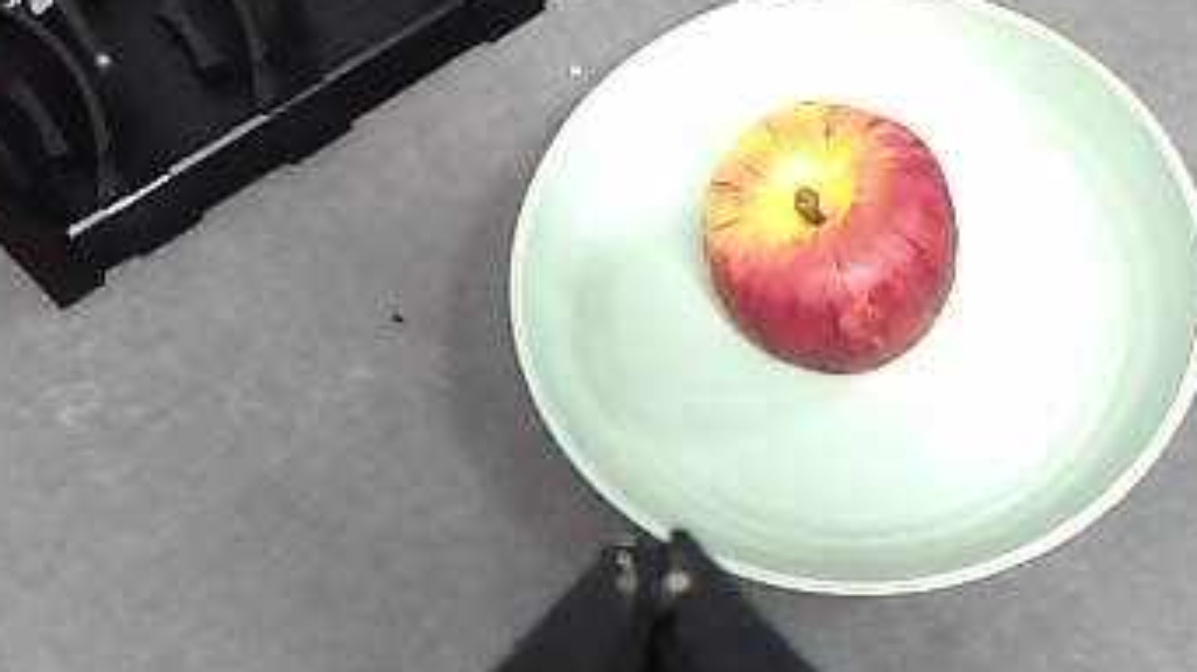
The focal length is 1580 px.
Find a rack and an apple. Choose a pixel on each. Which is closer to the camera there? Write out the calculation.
Rack: at (117, 85), depth ≈ 52.9 cm
Apple: at (831, 236), depth ≈ 41.5 cm
Compare the depths: 41.5 < 52.9
Closer: apple
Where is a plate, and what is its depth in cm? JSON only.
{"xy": [932, 470], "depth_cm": 44.5}
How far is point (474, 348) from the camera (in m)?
0.487
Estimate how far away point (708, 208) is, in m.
0.434
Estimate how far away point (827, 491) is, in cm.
44.6
